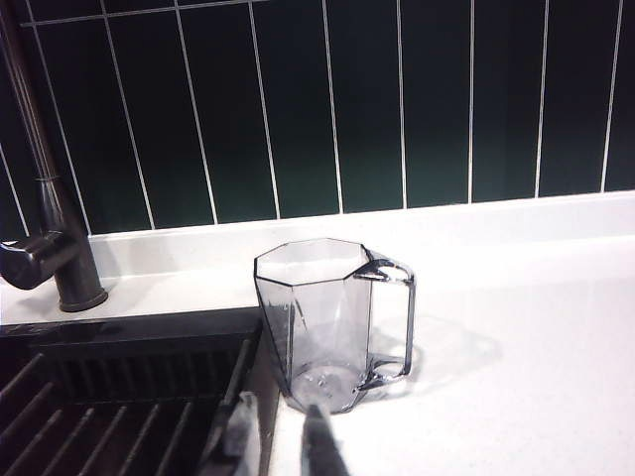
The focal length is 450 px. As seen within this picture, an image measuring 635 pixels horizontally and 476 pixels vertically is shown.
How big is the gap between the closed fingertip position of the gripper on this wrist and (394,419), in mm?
222

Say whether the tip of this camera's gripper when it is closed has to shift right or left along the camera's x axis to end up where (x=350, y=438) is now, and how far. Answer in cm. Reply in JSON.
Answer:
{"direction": "right", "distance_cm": 2.6}

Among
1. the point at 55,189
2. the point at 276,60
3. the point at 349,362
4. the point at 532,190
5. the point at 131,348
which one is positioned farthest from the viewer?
the point at 532,190

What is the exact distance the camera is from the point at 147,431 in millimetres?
399

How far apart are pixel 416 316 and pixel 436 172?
7.68 inches

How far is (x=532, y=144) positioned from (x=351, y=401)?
0.38m

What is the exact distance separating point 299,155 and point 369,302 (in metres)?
0.28

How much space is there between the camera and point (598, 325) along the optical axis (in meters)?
0.38

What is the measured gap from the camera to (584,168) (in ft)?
1.73

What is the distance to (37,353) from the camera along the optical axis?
0.42 metres

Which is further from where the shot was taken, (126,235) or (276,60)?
(126,235)

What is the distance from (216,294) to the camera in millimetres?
500

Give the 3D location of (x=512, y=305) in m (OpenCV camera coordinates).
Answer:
(0.175, 0.064, 0.419)

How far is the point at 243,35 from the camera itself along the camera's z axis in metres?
0.49

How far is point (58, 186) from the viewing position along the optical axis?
45.8 centimetres

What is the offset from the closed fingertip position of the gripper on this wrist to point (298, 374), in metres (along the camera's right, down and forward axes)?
(-0.008, 0.054, 0.202)

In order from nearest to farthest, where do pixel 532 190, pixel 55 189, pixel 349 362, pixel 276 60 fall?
1. pixel 349 362
2. pixel 55 189
3. pixel 276 60
4. pixel 532 190

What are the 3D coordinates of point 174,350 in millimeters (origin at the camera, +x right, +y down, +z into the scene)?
(-136, 104, 414)

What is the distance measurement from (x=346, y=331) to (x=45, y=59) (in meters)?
0.46

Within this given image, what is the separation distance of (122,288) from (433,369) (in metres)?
0.38

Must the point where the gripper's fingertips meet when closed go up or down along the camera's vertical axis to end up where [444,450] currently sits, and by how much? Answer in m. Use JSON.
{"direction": "down", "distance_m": 0.089}

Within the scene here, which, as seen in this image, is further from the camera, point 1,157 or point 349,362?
point 1,157

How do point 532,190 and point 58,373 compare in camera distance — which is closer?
point 58,373

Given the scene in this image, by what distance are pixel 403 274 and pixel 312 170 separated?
10.67 inches

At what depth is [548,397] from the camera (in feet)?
0.99

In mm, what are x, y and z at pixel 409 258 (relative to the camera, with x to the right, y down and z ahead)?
(104, 26, 546)

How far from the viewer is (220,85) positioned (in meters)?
0.50
